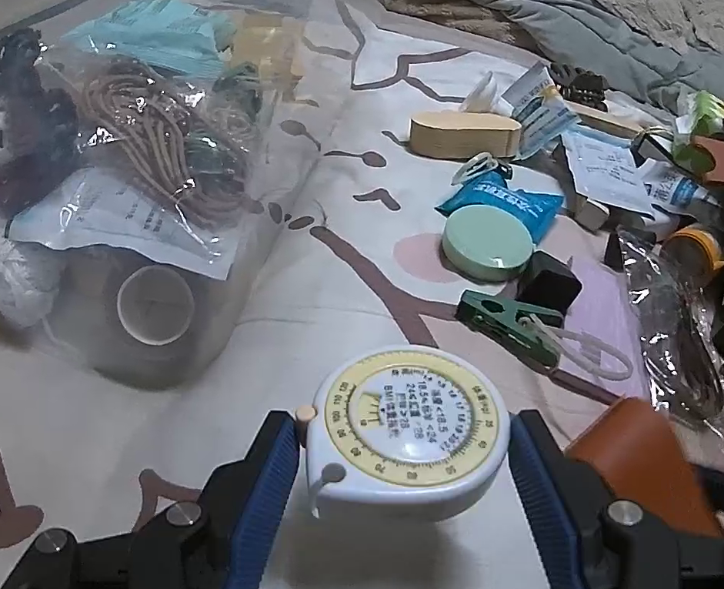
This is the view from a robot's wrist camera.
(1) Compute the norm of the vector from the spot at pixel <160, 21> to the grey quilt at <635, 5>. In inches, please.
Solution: 30.2 inches
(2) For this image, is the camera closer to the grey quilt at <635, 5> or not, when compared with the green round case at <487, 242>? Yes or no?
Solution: No
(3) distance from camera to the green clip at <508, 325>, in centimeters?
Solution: 20.1 centimeters
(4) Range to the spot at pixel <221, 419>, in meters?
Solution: 0.158 meters
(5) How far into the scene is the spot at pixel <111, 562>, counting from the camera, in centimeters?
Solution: 6.6 centimeters
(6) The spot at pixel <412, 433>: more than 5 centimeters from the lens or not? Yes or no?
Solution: Yes
